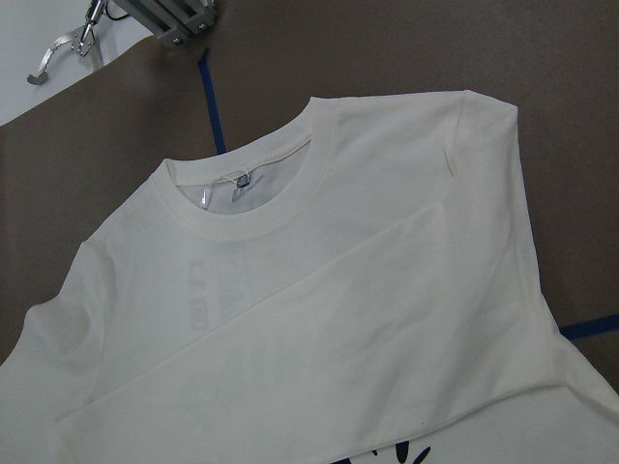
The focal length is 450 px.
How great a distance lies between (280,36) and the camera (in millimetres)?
437

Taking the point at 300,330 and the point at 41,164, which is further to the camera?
the point at 41,164

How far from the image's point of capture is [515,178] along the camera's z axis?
33.0 cm

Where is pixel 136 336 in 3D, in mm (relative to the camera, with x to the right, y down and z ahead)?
(-173, 106, 445)

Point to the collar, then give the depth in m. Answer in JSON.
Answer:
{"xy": [243, 209], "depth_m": 0.422}

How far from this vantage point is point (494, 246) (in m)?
0.332

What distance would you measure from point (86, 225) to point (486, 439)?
1.447 ft

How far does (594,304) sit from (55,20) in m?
0.855

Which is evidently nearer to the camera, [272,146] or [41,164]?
[272,146]

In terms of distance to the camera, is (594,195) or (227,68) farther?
(227,68)

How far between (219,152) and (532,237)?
290 millimetres

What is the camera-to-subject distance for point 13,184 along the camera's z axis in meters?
0.553

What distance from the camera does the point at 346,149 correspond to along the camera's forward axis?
0.392 metres

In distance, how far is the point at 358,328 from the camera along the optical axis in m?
0.362

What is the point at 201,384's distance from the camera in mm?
408

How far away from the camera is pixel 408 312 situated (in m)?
0.349

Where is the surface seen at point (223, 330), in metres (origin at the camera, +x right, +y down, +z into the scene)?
(-0.079, 0.091, 0.409)

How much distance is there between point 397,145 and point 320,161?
0.070 m
